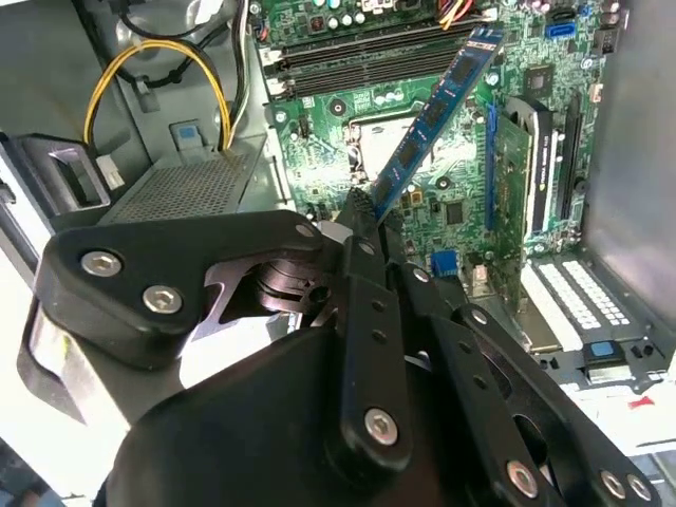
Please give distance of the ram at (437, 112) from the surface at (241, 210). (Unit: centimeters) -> 11.8 cm
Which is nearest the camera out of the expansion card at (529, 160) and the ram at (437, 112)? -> the ram
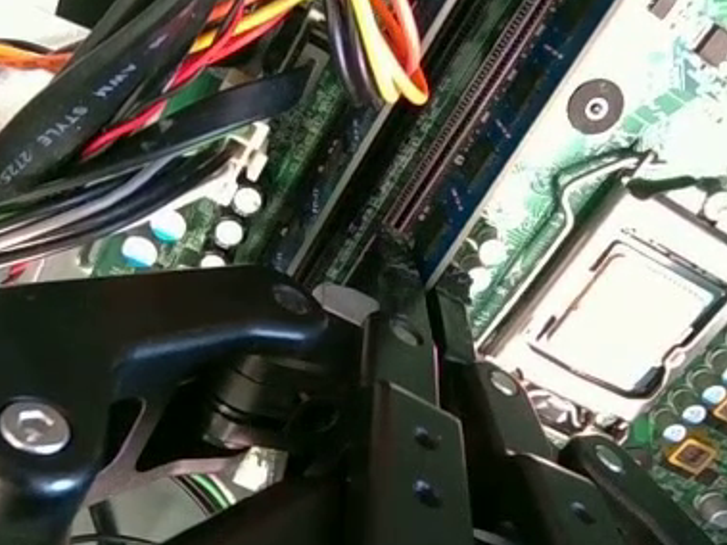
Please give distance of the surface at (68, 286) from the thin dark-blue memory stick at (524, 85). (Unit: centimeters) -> 10.1 cm
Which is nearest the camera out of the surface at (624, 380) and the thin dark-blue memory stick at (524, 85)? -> the thin dark-blue memory stick at (524, 85)
